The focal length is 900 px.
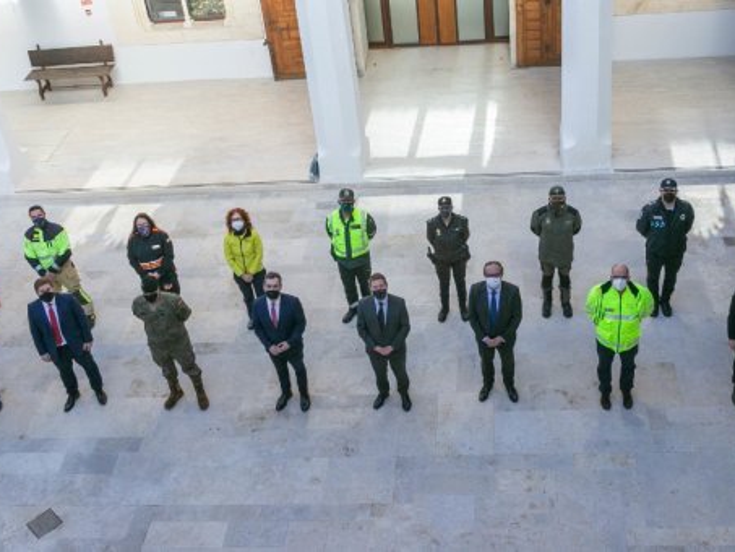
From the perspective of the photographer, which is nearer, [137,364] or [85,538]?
[85,538]

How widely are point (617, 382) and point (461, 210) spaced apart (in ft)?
13.2

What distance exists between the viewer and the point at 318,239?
11421 millimetres

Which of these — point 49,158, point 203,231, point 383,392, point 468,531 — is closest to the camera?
point 468,531

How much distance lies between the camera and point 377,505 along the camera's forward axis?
294 inches

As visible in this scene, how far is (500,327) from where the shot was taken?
7.74m

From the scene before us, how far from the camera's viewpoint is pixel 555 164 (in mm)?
12481

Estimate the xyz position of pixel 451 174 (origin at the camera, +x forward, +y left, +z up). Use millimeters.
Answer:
(12577, -1189, 1426)

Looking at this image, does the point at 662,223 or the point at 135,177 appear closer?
the point at 662,223

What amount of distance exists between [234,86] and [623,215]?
8.61m

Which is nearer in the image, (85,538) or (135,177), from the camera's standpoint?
(85,538)

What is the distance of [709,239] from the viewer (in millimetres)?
10355

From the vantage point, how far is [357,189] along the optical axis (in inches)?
498

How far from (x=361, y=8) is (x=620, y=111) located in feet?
18.5

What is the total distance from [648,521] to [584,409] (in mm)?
1381

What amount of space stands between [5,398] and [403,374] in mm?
4175

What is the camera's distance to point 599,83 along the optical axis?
11.7 metres

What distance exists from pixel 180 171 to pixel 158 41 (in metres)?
4.52

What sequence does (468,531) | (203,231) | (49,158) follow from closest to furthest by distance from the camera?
(468,531) → (203,231) → (49,158)

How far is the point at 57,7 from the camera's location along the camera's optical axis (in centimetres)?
1699

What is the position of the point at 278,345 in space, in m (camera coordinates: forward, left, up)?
(7.98, 0.79, -0.61)

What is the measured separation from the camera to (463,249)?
29.4 ft

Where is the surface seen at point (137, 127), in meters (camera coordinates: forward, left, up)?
(15.56, 3.94, 2.54)
